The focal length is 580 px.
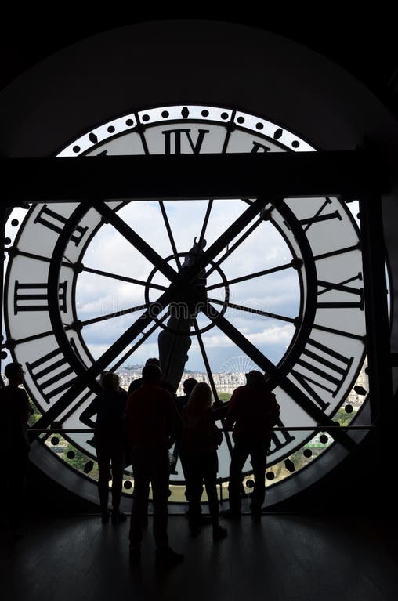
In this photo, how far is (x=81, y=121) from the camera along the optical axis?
12.9ft

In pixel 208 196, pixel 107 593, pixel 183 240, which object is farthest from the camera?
pixel 183 240

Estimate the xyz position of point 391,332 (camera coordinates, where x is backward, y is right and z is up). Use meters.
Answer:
(-3.76, 1.25, -0.21)

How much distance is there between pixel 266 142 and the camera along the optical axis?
4.07 meters

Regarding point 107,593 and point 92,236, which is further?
point 92,236

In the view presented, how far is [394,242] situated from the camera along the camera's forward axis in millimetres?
3704

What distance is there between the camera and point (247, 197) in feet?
11.1

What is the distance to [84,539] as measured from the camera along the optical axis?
9.38ft

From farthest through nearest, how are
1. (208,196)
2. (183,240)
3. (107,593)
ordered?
(183,240) > (208,196) > (107,593)

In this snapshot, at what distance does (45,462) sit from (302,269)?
2151 mm

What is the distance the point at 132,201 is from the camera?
3728 millimetres

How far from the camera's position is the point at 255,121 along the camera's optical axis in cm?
408

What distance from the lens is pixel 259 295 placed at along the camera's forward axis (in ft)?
13.0

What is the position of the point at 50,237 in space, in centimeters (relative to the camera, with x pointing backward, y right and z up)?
(-404, -105, 44)

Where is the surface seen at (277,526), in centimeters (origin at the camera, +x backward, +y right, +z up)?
(-310, 42, -122)

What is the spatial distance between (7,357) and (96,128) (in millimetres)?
1734

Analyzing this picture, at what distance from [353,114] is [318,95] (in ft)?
0.86

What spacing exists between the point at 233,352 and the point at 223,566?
1.60 metres

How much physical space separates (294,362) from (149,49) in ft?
7.19

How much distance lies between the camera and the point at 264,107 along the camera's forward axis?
3958 millimetres

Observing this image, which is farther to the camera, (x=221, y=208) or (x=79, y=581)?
(x=221, y=208)

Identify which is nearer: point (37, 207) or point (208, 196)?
point (208, 196)

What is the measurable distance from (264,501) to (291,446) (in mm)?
493
